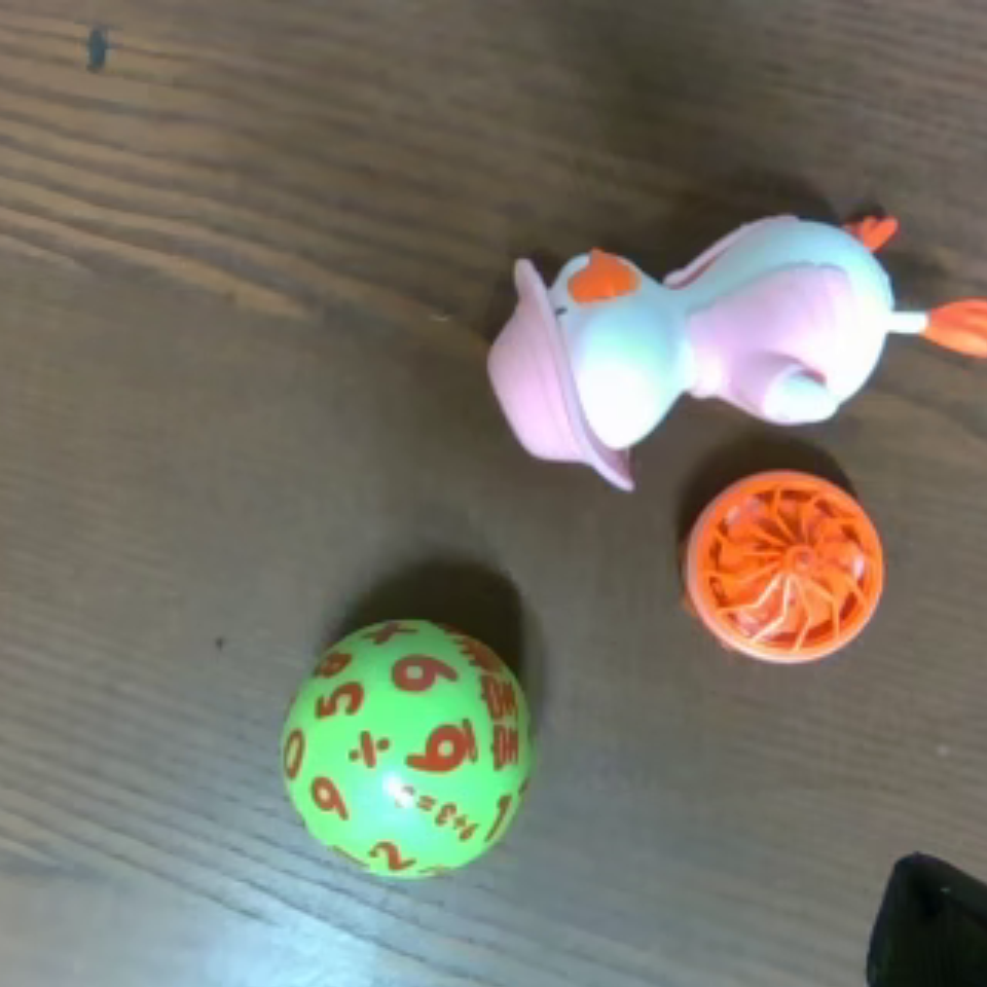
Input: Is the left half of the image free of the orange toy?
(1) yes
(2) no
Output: (1)
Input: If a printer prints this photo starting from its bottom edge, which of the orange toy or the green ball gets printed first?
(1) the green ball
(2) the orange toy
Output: (1)
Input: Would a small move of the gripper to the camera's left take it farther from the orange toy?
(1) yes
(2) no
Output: (1)
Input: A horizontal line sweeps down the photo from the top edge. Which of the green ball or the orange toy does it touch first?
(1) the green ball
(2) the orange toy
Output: (2)
